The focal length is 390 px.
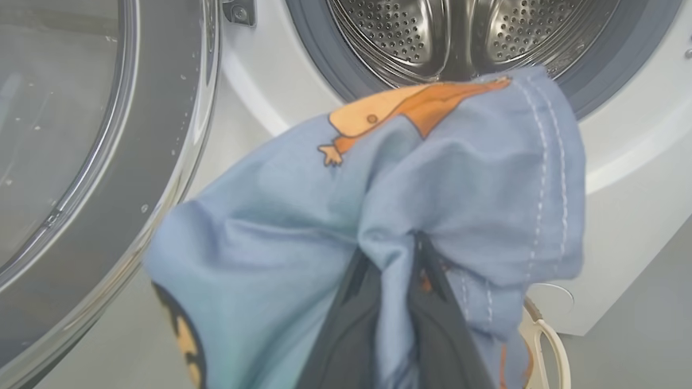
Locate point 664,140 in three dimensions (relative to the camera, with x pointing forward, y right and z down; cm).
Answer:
(32.0, 29.0, -4.8)

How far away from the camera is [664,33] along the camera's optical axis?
27.4cm

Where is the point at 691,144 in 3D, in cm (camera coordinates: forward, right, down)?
(31.4, 31.3, -4.4)

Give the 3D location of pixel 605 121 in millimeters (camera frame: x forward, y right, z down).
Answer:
(334, 240, -67)

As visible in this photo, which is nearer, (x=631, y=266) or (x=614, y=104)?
(x=614, y=104)

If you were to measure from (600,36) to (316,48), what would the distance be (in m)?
0.246

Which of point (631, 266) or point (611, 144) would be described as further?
point (631, 266)

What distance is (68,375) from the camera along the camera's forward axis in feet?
1.627

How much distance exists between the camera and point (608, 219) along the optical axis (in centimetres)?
38.8

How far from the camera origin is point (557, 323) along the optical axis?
0.528 m

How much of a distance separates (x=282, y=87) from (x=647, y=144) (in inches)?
13.51

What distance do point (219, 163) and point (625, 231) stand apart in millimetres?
440

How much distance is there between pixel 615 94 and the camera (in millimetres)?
316

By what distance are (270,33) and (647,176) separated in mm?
375

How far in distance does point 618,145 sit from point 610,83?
0.227 ft

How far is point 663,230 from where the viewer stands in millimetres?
384

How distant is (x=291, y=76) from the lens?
0.358m

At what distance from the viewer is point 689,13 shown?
26.0 centimetres

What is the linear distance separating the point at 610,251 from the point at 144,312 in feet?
1.915

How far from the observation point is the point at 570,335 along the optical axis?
545 millimetres
